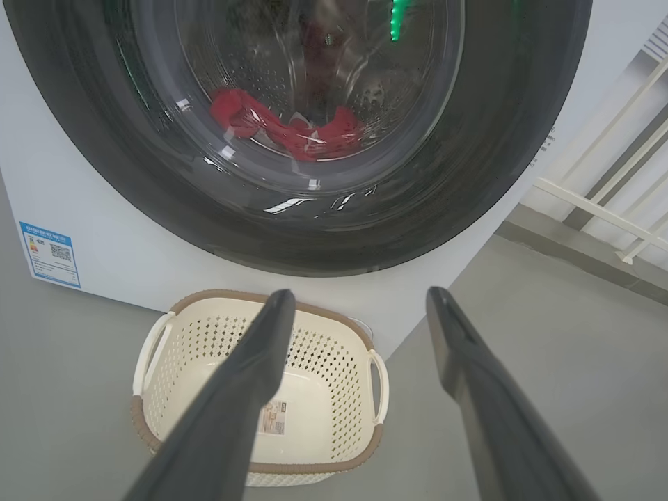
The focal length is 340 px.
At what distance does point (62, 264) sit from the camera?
1.671 ft

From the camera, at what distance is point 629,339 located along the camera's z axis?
1.039 metres

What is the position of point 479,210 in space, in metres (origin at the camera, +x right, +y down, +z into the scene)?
(0.154, -0.042, 0.347)

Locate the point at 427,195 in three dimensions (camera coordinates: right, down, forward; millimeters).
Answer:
(97, -57, 344)

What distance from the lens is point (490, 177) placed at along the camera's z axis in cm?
32.2

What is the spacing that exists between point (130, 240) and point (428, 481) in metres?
0.570

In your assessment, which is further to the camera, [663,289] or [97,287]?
[663,289]

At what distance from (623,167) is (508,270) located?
0.648 m

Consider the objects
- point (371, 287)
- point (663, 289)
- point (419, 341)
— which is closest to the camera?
point (371, 287)

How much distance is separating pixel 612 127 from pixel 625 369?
2.804 ft

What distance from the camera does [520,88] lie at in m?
0.274

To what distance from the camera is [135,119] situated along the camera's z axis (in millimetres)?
336

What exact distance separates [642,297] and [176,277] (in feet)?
5.635

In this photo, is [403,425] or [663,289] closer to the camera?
[403,425]

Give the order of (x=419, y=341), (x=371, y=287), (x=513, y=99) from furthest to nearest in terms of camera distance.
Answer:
1. (x=419, y=341)
2. (x=371, y=287)
3. (x=513, y=99)

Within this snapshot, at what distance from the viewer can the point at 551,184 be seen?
125.0 cm

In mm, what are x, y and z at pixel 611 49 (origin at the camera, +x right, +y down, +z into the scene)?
(256, -187, 279)

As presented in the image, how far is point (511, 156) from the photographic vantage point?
1.010ft

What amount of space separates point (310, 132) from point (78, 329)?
17.93 inches

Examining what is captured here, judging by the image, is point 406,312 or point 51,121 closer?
point 51,121

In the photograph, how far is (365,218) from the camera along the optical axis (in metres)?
0.373

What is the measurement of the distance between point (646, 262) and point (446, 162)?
165.7cm

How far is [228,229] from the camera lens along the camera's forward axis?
39.5 centimetres
